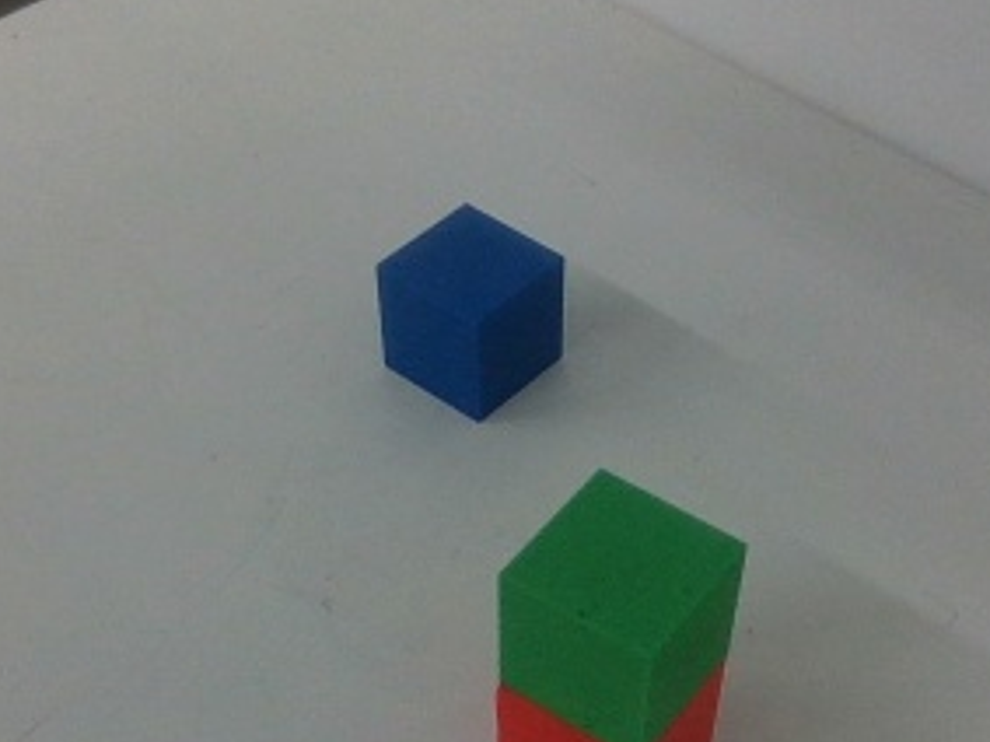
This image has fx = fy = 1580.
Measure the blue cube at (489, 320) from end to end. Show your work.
True size ≈ 7.8 cm
Edge pixels: (389, 260), (554, 359)
Size in the image = √((554 - 389)² + (359 - 260)²) = 192 px
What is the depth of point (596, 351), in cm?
63.9
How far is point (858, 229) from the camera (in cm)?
70.1
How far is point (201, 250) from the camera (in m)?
0.666
